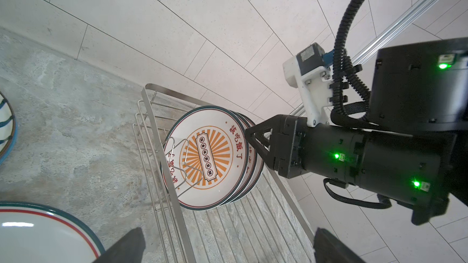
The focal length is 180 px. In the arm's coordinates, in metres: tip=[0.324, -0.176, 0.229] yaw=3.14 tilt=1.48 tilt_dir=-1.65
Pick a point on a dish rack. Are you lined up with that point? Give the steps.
Dish rack: pixel (245, 242)
Spot straight below the gripper: below the image
Gap right in the image ~ 0.235 m
Gap up in the image ~ 0.163 m
Image right, in the arm's axes = (cos(yaw), sin(yaw)) = (cos(3.14), sin(3.14)) = (-1.000, 0.002)
Image up, in the arm's axes = (-sin(yaw), cos(yaw)) = (-0.002, -1.000)
Move = gap right * image right + gap up * image up = 0.235 * (-1.000, 0.002) + 0.163 * (-0.002, -1.000) = (-0.235, -0.163) m
New position = tip + move = (0.324, -0.176) + (-0.235, -0.163) = (0.089, -0.339) m
Distance to move = sqrt((-0.235)**2 + (-0.163)**2) = 0.286 m
Lined up (within 0.02 m)? 0.286 >= 0.02, so no
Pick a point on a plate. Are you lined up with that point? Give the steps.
Plate: pixel (207, 158)
Spot straight below the gripper: below the image
Gap right in the image ~ 0.052 m
Gap up in the image ~ 0.205 m
Image right, in the arm's axes = (cos(yaw), sin(yaw)) = (cos(3.14), sin(3.14)) = (-1.000, 0.002)
Image up, in the arm's axes = (-sin(yaw), cos(yaw)) = (-0.002, -1.000)
Move = gap right * image right + gap up * image up = 0.052 * (-1.000, 0.002) + 0.205 * (-0.002, -1.000) = (-0.052, -0.205) m
New position = tip + move = (0.324, -0.176) + (-0.052, -0.205) = (0.272, -0.381) m
Distance to move = sqrt((-0.052)**2 + (-0.205)**2) = 0.211 m
Lined up (within 0.02 m)? 0.211 >= 0.02, so no
